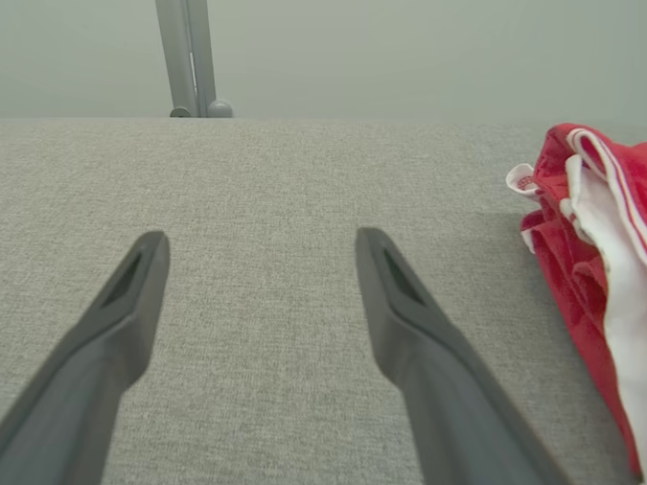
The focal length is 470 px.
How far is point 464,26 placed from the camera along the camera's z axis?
2.228 feet

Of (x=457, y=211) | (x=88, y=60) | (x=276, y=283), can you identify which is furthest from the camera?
(x=88, y=60)

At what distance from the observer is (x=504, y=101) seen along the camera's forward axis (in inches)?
29.56

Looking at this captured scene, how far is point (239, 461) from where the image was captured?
0.591ft

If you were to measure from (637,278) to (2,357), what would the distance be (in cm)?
25.9

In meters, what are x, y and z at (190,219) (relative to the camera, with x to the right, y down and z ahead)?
(-0.080, -0.014, 0.281)

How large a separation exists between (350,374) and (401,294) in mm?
129

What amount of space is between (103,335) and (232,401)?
0.132 meters

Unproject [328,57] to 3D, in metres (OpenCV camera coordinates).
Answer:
(0.009, -0.277, 0.701)

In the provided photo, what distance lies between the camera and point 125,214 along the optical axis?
281 millimetres

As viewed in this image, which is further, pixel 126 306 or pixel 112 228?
pixel 112 228

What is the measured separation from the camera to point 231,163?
338mm

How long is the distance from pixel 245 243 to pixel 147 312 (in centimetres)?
18.1

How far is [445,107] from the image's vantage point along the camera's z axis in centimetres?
75.1

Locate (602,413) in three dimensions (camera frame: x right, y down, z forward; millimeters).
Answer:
(108, 67, 209)

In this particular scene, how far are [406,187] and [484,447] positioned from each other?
10.40 inches

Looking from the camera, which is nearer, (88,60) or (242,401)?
(242,401)

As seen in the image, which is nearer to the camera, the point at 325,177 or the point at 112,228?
the point at 112,228

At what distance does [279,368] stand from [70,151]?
261 millimetres

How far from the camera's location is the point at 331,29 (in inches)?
26.58

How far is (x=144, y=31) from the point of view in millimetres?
652

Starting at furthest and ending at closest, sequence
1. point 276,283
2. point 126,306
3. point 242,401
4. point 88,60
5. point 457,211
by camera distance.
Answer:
1. point 88,60
2. point 457,211
3. point 276,283
4. point 242,401
5. point 126,306

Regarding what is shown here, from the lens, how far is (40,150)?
34.8 centimetres
